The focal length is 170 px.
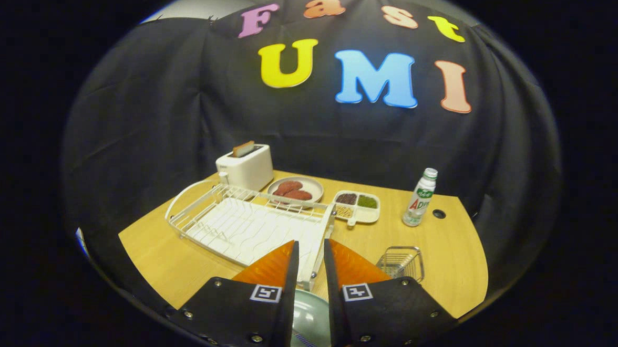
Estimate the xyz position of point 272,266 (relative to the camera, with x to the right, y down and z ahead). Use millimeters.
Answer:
(-24, 70, 95)

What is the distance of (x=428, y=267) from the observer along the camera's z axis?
0.904ft

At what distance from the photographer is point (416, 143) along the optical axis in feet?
2.067

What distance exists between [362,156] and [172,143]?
39.02 inches

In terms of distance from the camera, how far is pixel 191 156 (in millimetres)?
846

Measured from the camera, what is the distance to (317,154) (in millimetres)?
798

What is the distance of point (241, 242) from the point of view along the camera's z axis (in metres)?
0.375

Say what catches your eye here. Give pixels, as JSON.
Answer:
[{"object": "table", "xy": [446, 262]}]

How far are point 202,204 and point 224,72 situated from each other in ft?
2.679

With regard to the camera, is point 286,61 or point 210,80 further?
point 210,80

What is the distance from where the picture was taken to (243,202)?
0.536m

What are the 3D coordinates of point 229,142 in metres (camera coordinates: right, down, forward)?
(-0.442, -0.202, 0.877)

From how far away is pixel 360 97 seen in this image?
0.631m

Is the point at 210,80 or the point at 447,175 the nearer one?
the point at 447,175

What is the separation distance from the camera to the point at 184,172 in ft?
2.696

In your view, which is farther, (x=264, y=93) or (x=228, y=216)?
(x=264, y=93)

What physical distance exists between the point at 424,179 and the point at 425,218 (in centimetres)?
19.3

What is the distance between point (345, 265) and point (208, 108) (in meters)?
1.069
